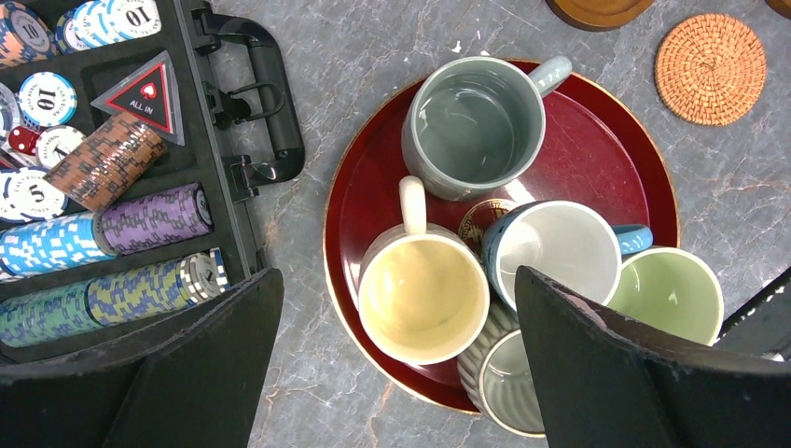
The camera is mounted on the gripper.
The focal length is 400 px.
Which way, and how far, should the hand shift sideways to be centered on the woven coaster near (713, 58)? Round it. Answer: About 28 centimeters to the right.
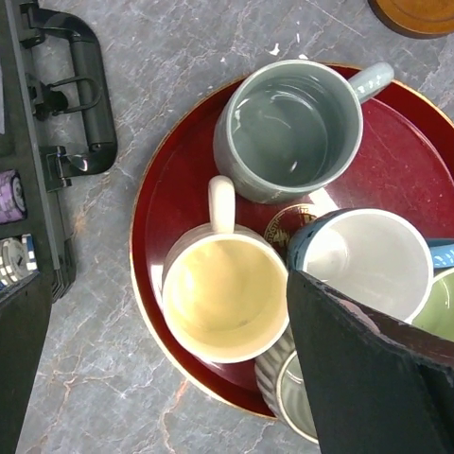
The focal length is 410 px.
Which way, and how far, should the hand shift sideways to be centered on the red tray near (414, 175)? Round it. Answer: About 21 centimeters to the right.
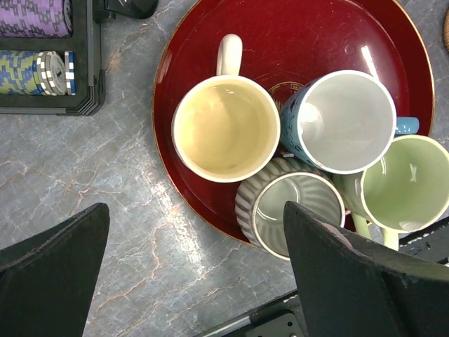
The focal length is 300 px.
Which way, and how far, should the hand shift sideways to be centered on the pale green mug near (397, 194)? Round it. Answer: About 21 centimeters to the right.
